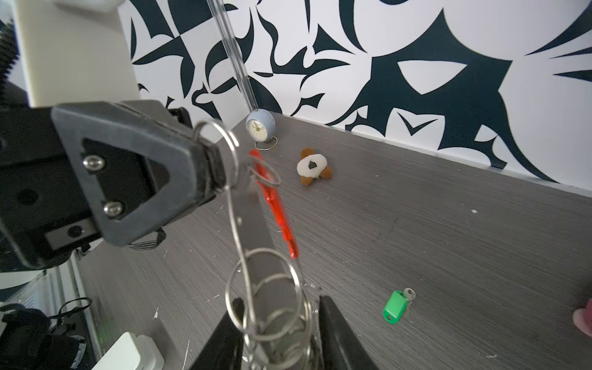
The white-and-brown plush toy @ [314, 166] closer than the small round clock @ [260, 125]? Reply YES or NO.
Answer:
YES
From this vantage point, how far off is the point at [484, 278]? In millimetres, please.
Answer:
312 mm
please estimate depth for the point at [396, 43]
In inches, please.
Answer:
16.6 in
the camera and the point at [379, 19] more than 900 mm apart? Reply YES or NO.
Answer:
NO
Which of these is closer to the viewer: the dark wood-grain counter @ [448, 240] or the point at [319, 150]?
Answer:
the dark wood-grain counter @ [448, 240]
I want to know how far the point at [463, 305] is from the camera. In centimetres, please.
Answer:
29.9 cm
